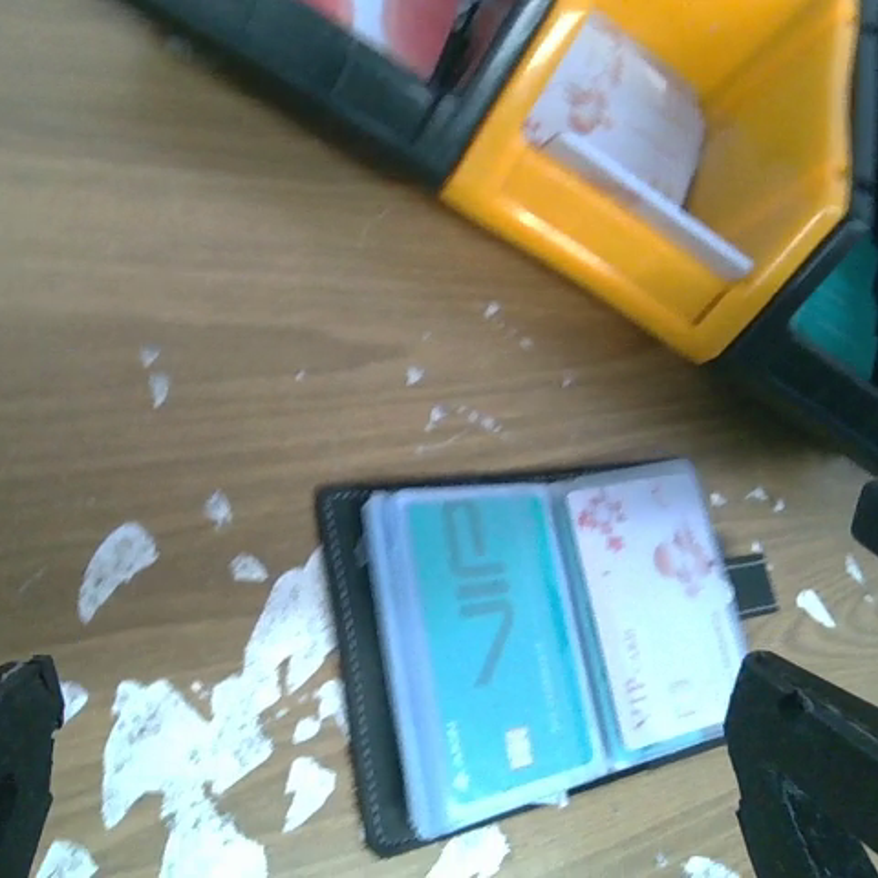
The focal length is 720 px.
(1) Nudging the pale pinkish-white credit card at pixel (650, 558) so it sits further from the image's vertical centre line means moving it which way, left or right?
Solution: right
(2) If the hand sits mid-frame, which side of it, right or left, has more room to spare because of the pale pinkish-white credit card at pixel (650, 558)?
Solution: left
